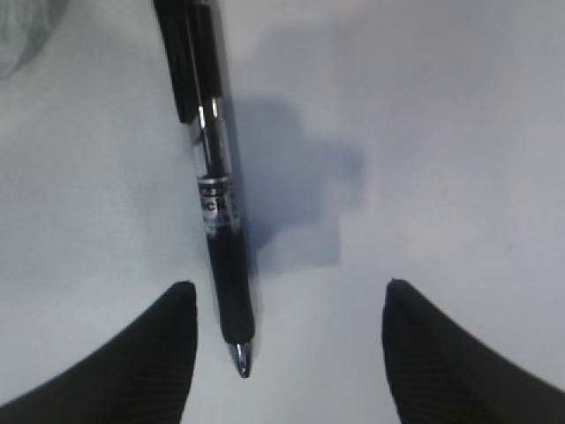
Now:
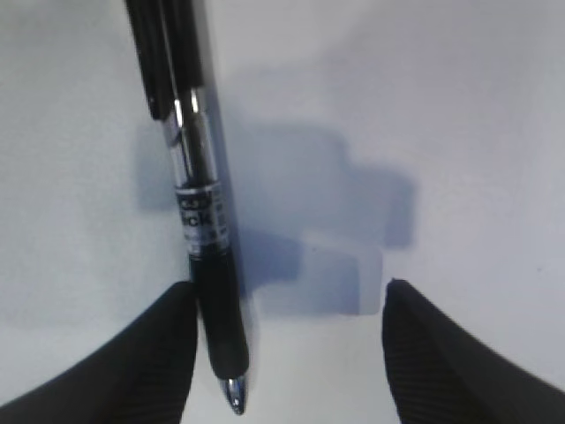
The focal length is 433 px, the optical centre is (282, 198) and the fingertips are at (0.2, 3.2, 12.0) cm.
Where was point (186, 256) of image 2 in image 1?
[205, 235]
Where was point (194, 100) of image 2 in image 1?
[214, 107]
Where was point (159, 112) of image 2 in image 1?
[186, 118]
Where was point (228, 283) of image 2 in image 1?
[238, 259]
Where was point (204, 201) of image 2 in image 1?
[220, 190]
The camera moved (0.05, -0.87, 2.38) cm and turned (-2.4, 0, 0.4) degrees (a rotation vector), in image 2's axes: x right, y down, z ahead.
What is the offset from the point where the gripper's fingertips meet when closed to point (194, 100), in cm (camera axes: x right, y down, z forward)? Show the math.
Same point in image 1: (214, 107)
Lens distortion: small
With the camera's turn undone = (214, 107) rotated by (2.4, 0, -0.4) degrees = (213, 88)
Disparity in x = 213 − 194 = 19 px
Pixels from centre = 213 − 282 = -69 px
Depth = (focal length × move right − pixels from centre × move ahead) / disparity = (433 × 0.05 − (-69) × 2.38) / 19 = (21.65 − (-164.22)) / 19 = 185.87 / 19 = 9.8 cm
Right of the camera = (x − centre x) × depth / focal length = (194 − 282) × 9.8 / 433 = -2.0 cm
Down from the camera = (y − centre y) × depth / focal length = (100 − 198) × 9.8 / 433 = -2.2 cm
Offset = (right, down, depth) − fingertips = (-2.0, -2.2, 9.8) − (0.2, 3.2, 12.0) = (-2.2, -5.4, -2.2) cm
If I closed now, would that point be between the fingertips? no
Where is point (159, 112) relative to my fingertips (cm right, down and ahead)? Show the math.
Same point in image 1: (186, 118)
Lens distortion: small
With the camera's turn undone = (186, 118) rotated by (2.4, 0, -0.4) degrees = (185, 100)
Disparity in x = 185 − 159 = 26 px
Pixels from centre = 185 − 282 = -97 px
Depth = (focal length × move right − pixels from centre × move ahead) / disparity = (433 × 0.05 − (-97) × 2.38) / 26 = (21.65 − (-230.86)) / 26 = 252.51 / 26 = 9.7 cm
Right of the camera = (x − centre x) × depth / focal length = (159 − 282) × 9.7 / 433 = -2.8 cm
Down from the camera = (y − centre y) × depth / focal length = (112 − 198) × 9.7 / 433 = -1.9 cm
Offset = (right, down, depth) − fingertips = (-2.8, -1.9, 9.7) − (0.2, 3.2, 12.0) = (-3.0, -5.1, -2.3) cm
If I closed now, would that point be between the fingertips? no
